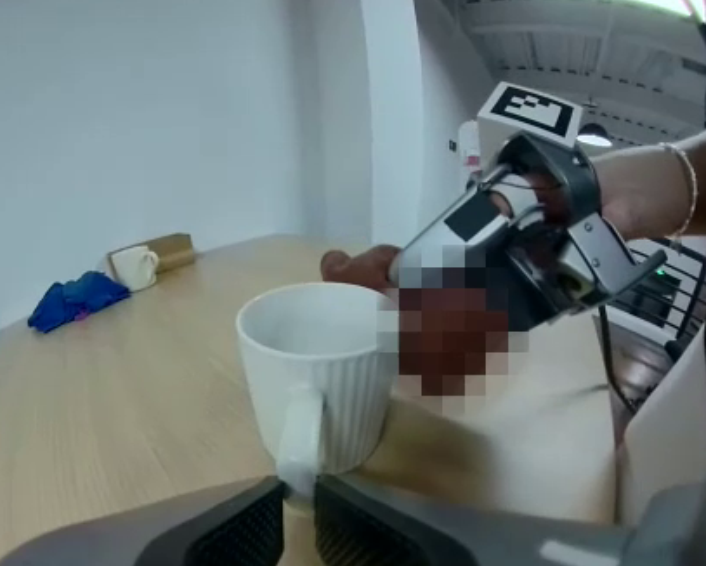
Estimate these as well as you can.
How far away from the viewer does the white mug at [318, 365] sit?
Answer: around 117 mm
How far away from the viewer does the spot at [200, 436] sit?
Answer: around 149 mm
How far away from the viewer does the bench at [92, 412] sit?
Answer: around 144 mm
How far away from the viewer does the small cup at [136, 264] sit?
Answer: around 453 mm
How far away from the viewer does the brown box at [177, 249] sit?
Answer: around 610 mm
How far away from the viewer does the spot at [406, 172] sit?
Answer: around 1088 mm
